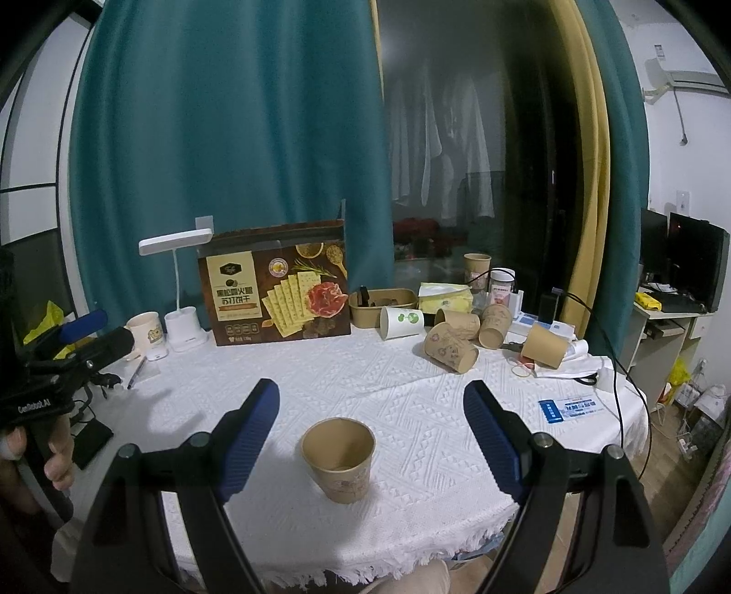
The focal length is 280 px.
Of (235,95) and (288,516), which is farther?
(235,95)

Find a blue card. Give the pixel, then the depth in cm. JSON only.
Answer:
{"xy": [569, 407], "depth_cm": 34.2}

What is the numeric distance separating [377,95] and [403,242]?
0.659 m

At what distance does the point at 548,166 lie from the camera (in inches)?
33.33

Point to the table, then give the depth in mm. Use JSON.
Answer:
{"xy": [411, 539], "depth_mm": 207}

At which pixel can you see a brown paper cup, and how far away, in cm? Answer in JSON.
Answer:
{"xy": [339, 458], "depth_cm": 28.5}

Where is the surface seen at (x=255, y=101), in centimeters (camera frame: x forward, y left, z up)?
(49.3, 27.0, 48.6)

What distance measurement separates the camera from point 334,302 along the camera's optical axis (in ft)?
1.995

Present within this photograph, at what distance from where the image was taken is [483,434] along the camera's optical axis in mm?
89

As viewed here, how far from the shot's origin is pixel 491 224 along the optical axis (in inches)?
49.91

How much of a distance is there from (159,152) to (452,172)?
1.234m

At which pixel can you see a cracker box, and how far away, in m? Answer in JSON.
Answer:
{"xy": [279, 288], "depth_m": 0.573}

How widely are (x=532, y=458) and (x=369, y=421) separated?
343 mm

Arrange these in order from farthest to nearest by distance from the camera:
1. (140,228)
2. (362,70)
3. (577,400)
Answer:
(140,228) > (362,70) > (577,400)

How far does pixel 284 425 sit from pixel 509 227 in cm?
124.0

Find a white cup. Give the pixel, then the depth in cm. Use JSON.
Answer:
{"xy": [402, 322], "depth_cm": 58.3}

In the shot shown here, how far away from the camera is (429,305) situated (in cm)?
61.6

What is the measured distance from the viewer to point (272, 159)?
57.7cm

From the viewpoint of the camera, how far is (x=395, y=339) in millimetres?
606

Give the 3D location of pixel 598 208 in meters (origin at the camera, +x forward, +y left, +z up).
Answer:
(0.690, -0.804, 0.341)

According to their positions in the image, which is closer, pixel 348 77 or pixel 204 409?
pixel 204 409

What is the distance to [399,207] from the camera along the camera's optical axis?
3.641 ft
